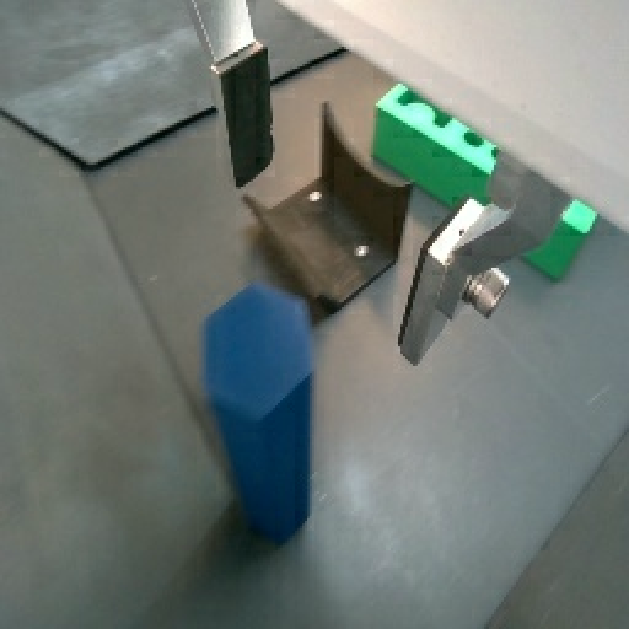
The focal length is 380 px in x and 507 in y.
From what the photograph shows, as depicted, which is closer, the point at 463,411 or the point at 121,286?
the point at 463,411

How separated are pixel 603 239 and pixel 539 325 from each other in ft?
0.427

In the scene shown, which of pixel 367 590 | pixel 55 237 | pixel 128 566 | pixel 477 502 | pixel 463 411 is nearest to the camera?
pixel 128 566

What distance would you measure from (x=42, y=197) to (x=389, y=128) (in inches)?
14.08

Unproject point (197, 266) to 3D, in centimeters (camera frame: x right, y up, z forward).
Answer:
(-10.9, 3.6, 38.2)

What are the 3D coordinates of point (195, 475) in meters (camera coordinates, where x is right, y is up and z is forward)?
(-0.076, -0.082, 0.260)

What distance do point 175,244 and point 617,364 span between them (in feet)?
1.383

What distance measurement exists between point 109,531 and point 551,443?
312 millimetres

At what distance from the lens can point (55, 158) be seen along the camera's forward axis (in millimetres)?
423

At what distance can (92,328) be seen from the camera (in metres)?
0.289

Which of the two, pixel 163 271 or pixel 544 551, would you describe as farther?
pixel 163 271

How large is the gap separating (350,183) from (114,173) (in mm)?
279

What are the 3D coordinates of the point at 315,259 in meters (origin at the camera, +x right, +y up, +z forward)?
(0.008, 0.041, 0.378)

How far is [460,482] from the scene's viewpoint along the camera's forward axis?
28.4 cm

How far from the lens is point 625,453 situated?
11.00 inches

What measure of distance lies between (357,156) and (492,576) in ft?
0.931

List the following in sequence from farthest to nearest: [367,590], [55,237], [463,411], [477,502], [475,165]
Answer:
[475,165], [55,237], [463,411], [477,502], [367,590]

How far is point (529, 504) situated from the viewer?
0.277m

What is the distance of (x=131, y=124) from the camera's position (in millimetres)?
463

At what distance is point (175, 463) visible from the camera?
256mm

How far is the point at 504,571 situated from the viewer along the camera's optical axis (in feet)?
0.844

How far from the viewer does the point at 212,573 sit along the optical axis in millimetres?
222

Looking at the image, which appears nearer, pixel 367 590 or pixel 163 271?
pixel 367 590
